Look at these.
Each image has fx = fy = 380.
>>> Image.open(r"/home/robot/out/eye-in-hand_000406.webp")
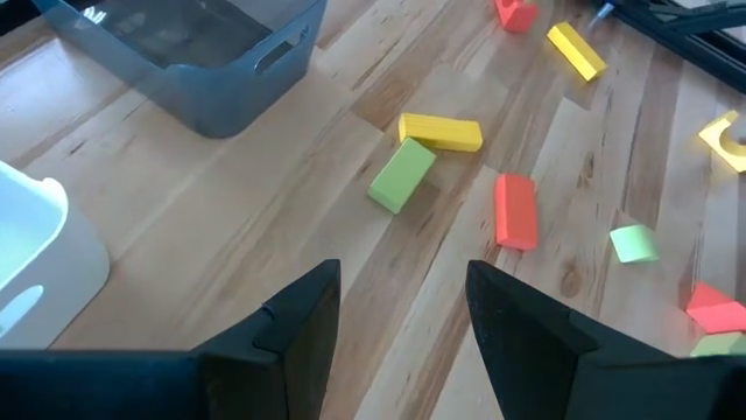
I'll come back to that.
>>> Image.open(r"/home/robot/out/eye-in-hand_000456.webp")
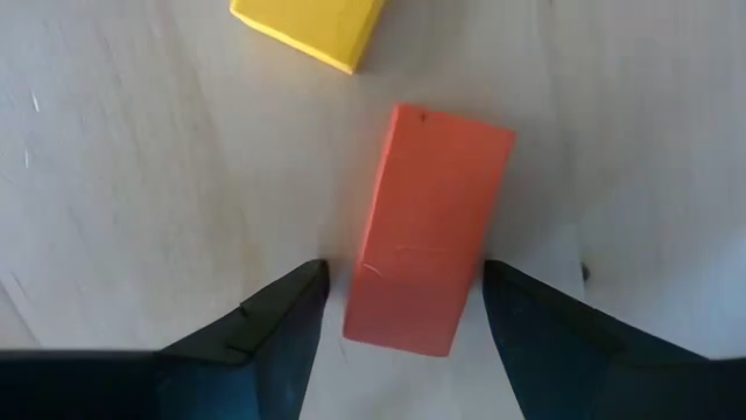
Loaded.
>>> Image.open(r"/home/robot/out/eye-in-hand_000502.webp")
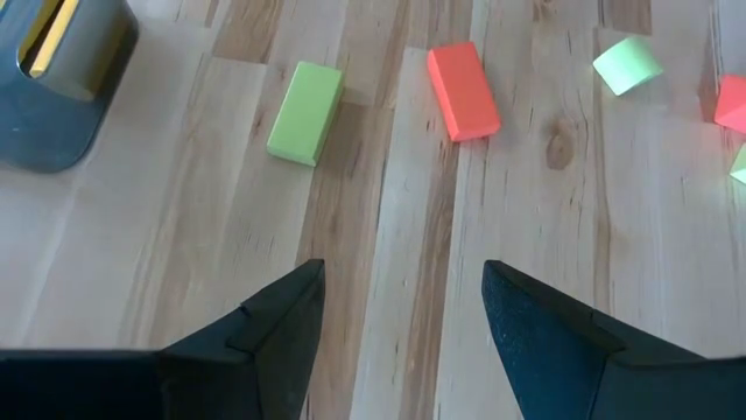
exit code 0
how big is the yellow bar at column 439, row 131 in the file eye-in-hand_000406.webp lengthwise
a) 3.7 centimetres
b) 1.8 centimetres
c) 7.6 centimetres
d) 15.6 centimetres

c)

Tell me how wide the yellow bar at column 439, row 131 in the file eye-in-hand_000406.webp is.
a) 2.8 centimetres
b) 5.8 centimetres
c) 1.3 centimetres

a)

